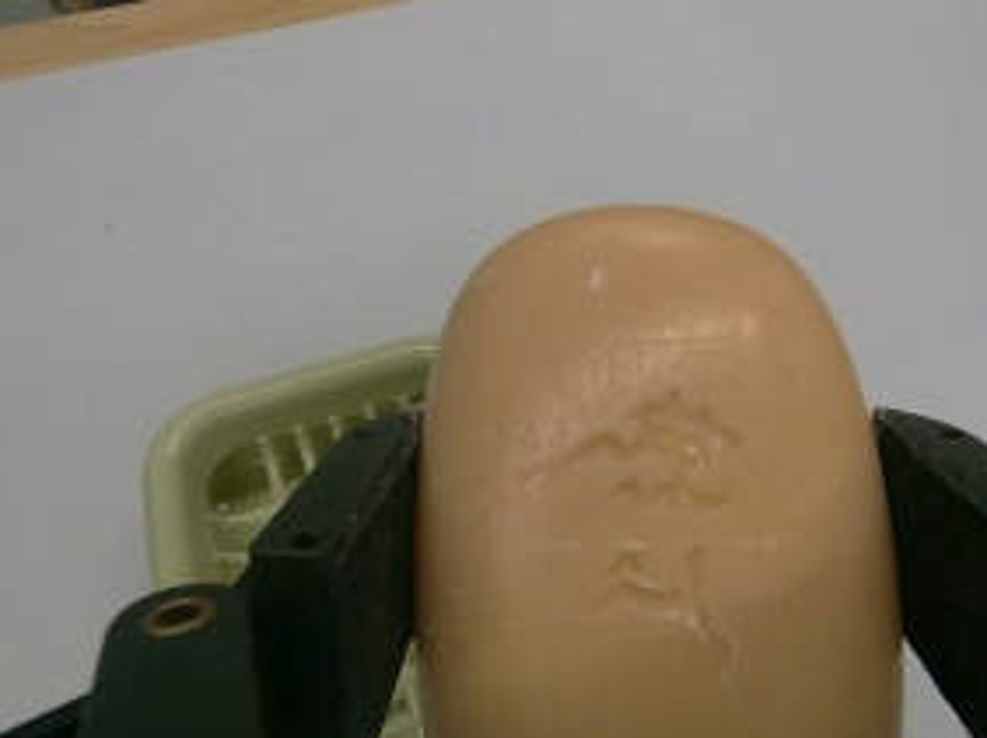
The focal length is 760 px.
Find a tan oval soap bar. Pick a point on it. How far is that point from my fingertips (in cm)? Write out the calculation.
Where the fingertips would meet: pixel (632, 470), depth ≈ 11.4 cm
Tan oval soap bar: pixel (663, 634), depth ≈ 7.3 cm
Forward = object depth − fingertip depth = 7.3 − 11.4 = -4.1 cm
Right of the fingertips ≈ 0.0 cm
Down from the fingertips ≈ 1.3 cm
Distance = √(forward² + right² + down²) = √((-4.1)² + 0.0² + 1.3²) = 4.3 cm
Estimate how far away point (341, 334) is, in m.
0.230
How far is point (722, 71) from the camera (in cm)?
30.2
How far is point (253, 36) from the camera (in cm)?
30.1
